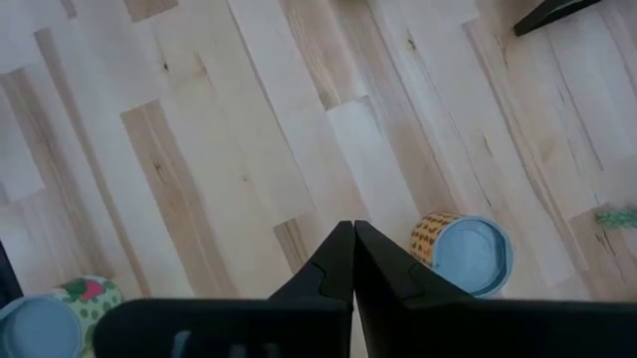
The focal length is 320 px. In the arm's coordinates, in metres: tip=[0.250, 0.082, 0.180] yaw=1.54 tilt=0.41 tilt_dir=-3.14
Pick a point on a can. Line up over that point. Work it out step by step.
Can: pixel (461, 244)
Where the gripper would land: (337, 213)
Error right in the picture ≈ 0.097 m
Error up in the picture ≈ -0.021 m
Picture right, in the arm's axes = (cos(yaw), sin(yaw)) = (cos(1.54), sin(1.54)) = (0.031, 1.000)
Picture up, in the arm's axes = (-sin(yaw), cos(yaw)) = (-1.000, 0.031)
Move = error right × picture right + error up × picture up = 0.097 × (0.031, 1.000) + (-0.021) × (-1.000, 0.031) = (0.024, 0.096) m
Goal = tip + move = (0.250, 0.082) + (0.024, 0.096) = (0.274, 0.178) m
Distance to move = √(0.024² + 0.096²) = 0.099 m
Lined up already (within 0.02 m)? 0.099 ≥ 0.02, so no
